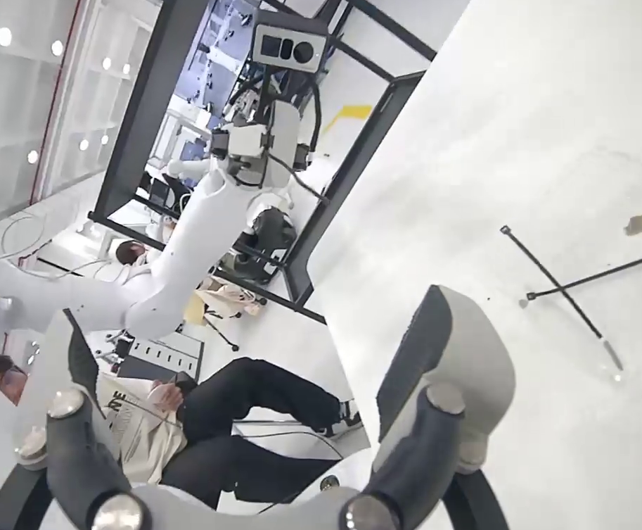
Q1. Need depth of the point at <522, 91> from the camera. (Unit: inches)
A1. About 13.6 inches

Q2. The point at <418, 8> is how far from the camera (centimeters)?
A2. About 203.1 centimeters

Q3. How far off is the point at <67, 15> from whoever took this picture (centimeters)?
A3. About 262.8 centimeters

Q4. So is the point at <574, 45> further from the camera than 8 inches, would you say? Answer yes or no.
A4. Yes

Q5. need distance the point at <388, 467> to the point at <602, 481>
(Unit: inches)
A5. About 6.8 inches

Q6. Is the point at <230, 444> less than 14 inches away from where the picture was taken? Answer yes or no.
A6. No

